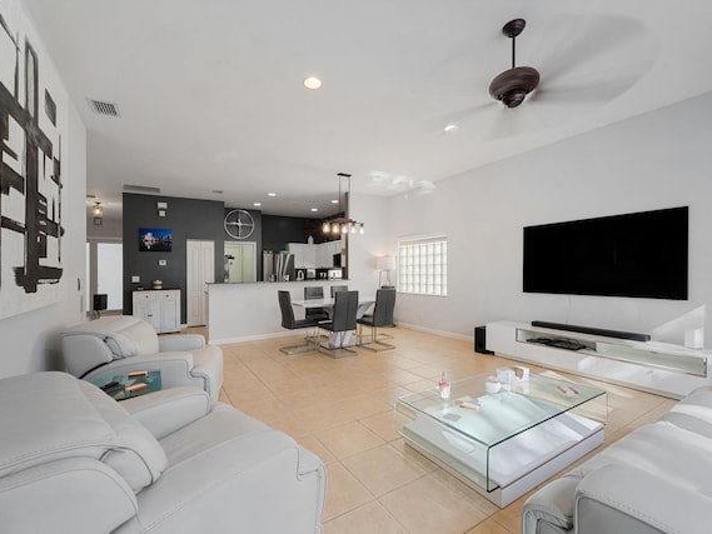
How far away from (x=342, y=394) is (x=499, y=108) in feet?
10.6

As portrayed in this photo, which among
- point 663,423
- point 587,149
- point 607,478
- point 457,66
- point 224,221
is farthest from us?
point 224,221

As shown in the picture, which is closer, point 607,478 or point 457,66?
point 607,478

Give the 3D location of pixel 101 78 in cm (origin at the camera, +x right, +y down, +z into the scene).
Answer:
(-213, -158, 257)

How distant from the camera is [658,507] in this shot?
80 cm

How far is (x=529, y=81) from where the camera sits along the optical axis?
2.17 meters

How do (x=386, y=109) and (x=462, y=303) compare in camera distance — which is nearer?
(x=386, y=109)

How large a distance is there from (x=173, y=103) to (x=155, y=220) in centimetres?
439

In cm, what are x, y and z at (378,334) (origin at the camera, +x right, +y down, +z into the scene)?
(42, 130, 611)

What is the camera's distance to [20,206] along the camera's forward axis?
1.51 meters

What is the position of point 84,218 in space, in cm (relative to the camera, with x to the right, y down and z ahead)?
(-285, -51, 320)

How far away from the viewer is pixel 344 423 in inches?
102

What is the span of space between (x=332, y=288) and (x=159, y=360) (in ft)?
14.1

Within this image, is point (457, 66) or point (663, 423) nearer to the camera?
point (663, 423)

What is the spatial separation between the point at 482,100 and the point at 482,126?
65 cm

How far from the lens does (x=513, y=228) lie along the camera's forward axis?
15.7 feet

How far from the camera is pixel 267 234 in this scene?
9.00 metres

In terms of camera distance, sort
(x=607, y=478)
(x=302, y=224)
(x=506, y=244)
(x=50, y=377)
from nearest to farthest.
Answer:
(x=607, y=478), (x=50, y=377), (x=506, y=244), (x=302, y=224)

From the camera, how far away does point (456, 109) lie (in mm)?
3218

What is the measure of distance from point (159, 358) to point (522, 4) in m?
3.28

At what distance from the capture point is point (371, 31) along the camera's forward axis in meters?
2.17

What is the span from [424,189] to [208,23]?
4718 millimetres

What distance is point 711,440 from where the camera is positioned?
1268 mm
